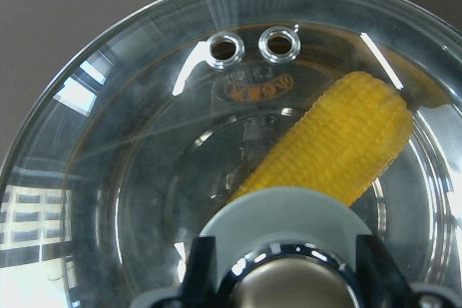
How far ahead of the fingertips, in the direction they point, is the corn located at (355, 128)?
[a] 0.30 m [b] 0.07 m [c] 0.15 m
b
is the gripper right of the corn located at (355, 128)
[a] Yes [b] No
b
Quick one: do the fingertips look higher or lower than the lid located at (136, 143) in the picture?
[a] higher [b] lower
b
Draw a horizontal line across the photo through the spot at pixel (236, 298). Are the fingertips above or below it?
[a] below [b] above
b
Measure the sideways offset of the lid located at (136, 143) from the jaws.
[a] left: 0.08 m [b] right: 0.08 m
a
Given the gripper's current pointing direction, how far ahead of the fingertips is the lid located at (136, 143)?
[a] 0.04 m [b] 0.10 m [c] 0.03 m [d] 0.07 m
b
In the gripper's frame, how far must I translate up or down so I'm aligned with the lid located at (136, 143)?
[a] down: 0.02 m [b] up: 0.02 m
b
